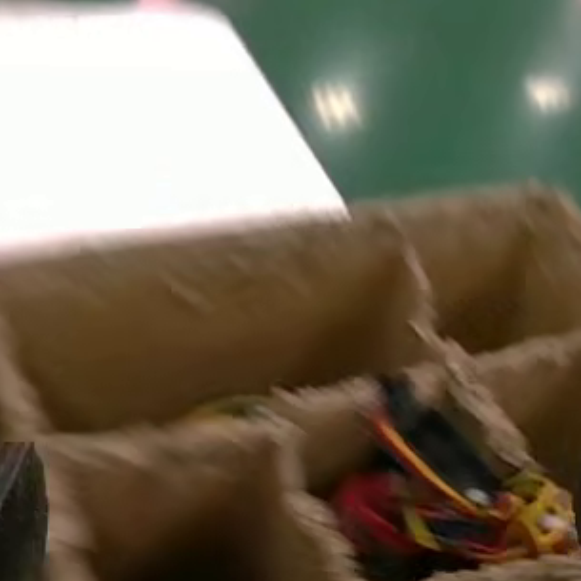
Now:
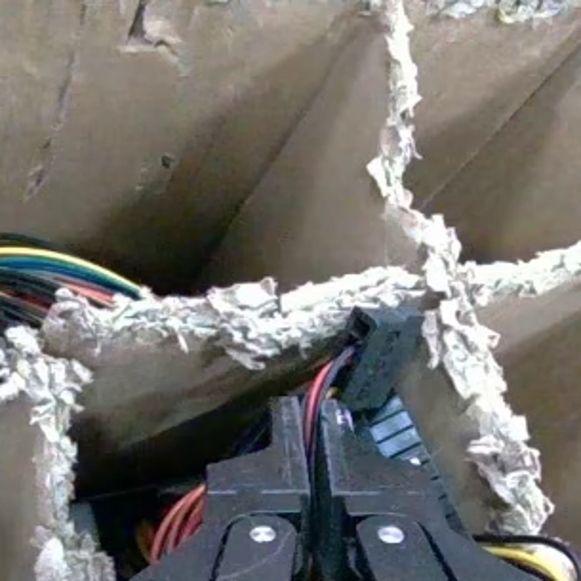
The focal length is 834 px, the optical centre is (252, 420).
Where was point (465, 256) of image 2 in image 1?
[499, 371]
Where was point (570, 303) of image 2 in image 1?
[547, 369]
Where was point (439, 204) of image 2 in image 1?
[475, 345]
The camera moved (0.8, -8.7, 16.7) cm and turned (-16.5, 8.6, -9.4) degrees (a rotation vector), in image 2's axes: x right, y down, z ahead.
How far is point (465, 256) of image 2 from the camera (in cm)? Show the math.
In image 1: (499, 371)
Lens distortion: small
Without the rotation = (499, 371) rotated by (16.5, -8.6, 9.4) degrees = (402, 158)
Parallax in y = 158 - 256 = -98 px
Pixels from centre = 158 - 420 = -262 px
Depth = (focal length * move down - pixels from centre * move ahead) / parallax = (834 * (-8.7) - (-262) * 16.7) / (-98) = (-7255.8 - (-4375.4)) / (-98) = -2880.4 / (-98) = 29.4 cm
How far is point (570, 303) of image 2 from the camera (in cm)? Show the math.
In image 1: (547, 369)
Lens distortion: small
Without the rotation = (547, 369) rotated by (16.5, -8.6, 9.4) degrees = (448, 166)
Parallax in y = 166 - 303 = -137 px
Pixels from centre = 166 - 420 = -254 px
Depth = (focal length * move down - pixels from centre * move ahead) / parallax = (834 * (-8.7) - (-254) * 16.7) / (-137) = (-7255.8 - (-4241.8)) / (-137) = -3014 / (-137) = 22.0 cm
